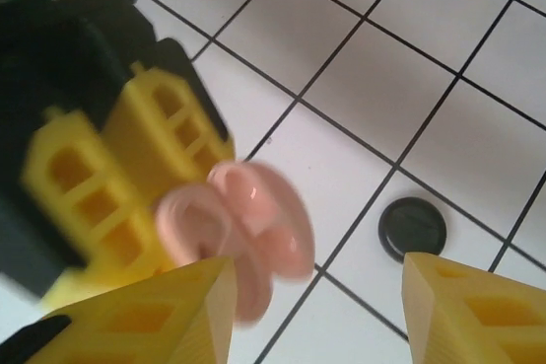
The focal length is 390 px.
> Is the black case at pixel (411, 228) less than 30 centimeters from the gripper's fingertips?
Yes
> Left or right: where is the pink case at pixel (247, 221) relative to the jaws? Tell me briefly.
Easy: left.
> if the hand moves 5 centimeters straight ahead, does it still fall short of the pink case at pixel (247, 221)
No
